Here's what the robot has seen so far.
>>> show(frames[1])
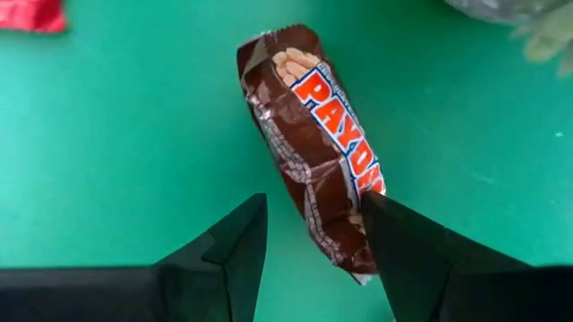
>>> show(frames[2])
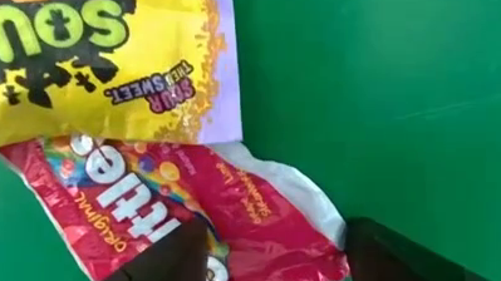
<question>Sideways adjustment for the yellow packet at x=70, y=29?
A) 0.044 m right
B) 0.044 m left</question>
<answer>B)</answer>
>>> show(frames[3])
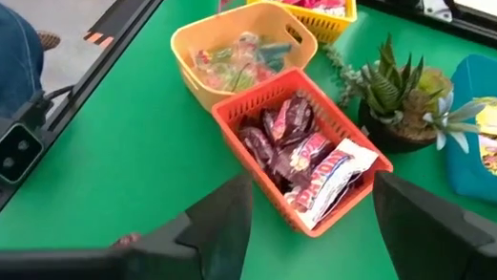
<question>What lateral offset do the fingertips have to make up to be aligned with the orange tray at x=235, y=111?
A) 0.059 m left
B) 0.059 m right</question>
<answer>A)</answer>
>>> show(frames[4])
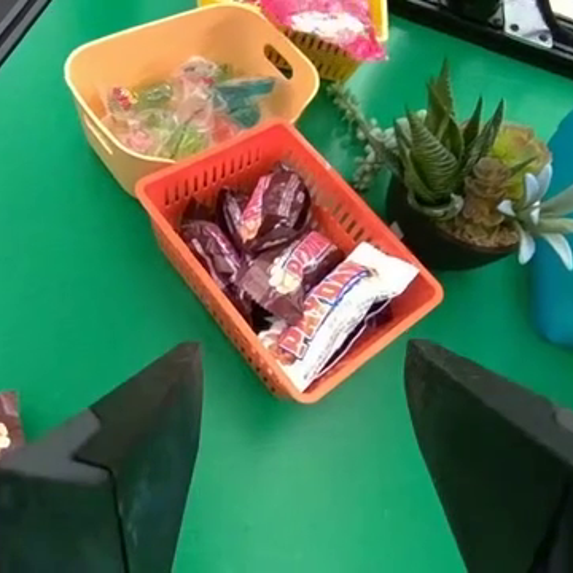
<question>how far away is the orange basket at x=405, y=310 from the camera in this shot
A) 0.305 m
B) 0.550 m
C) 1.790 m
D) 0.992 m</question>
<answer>A)</answer>
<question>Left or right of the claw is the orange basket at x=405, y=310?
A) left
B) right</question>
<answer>B)</answer>
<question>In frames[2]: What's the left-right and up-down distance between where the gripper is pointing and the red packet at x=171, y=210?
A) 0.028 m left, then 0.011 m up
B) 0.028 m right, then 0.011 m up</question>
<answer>A)</answer>
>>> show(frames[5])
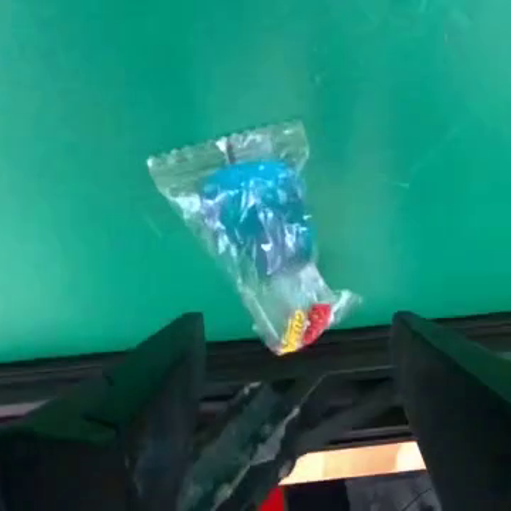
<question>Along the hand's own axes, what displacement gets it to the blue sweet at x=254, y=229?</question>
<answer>0.012 m left, then 0.017 m up, then 0.025 m forward.</answer>
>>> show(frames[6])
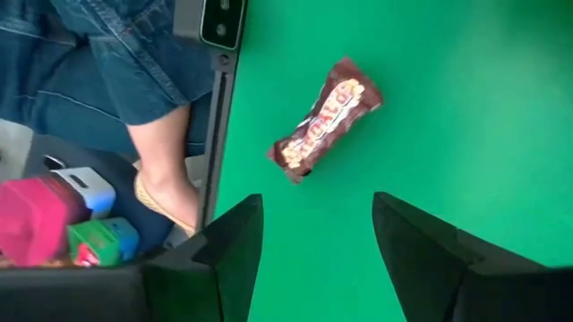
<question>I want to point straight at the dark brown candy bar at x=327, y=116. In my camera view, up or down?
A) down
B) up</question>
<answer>B)</answer>
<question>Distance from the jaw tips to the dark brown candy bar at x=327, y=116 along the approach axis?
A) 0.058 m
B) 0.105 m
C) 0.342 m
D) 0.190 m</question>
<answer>B)</answer>
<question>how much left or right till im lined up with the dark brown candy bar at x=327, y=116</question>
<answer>0.018 m right.</answer>
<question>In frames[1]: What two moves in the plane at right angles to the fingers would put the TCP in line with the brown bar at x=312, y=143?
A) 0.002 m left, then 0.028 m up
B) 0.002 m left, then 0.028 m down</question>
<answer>A)</answer>
